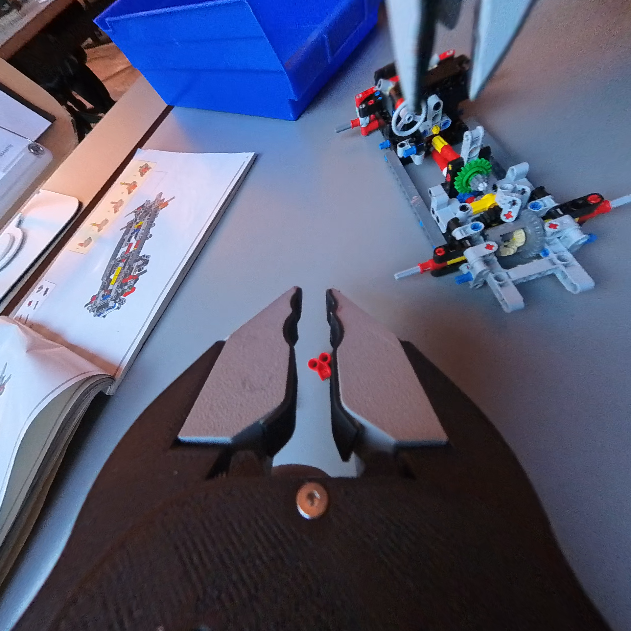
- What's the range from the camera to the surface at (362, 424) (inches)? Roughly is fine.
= 3
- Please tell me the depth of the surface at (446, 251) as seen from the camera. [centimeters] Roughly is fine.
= 16
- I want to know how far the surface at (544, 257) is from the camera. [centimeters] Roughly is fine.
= 15
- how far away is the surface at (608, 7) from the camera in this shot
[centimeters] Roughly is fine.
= 23
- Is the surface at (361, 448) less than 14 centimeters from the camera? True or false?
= True.
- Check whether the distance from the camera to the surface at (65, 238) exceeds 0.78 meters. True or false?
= False.
